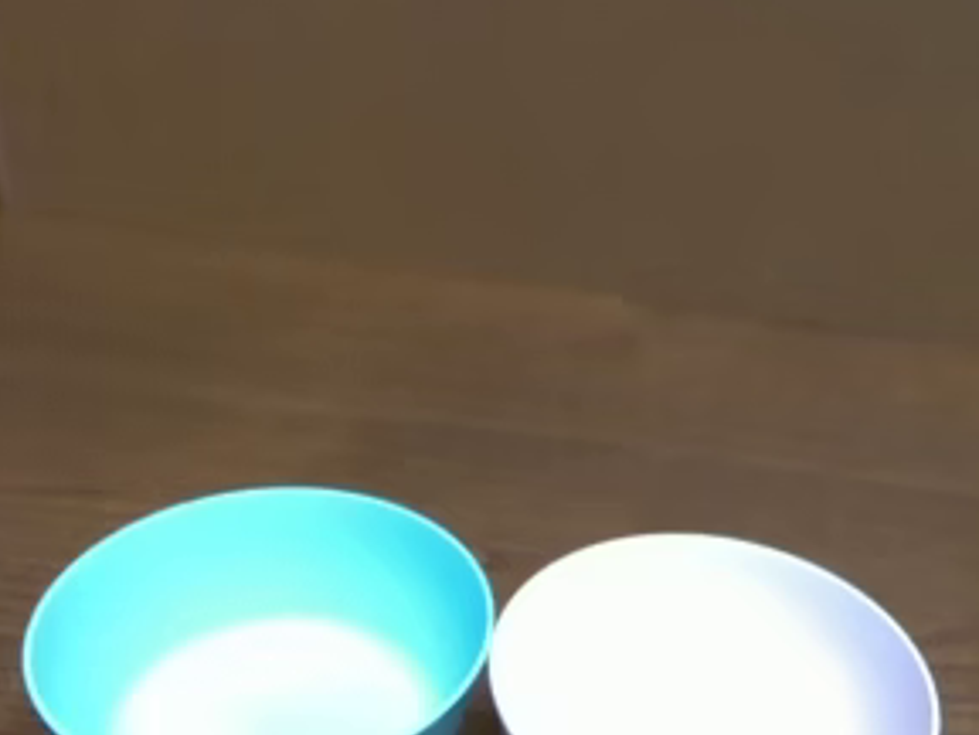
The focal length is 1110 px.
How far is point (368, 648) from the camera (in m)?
0.350
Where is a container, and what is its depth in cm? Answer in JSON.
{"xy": [715, 702], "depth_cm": 34.2}
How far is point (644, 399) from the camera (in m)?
0.520
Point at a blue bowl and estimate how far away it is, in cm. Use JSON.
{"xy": [256, 638], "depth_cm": 34.7}
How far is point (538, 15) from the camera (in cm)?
55.1
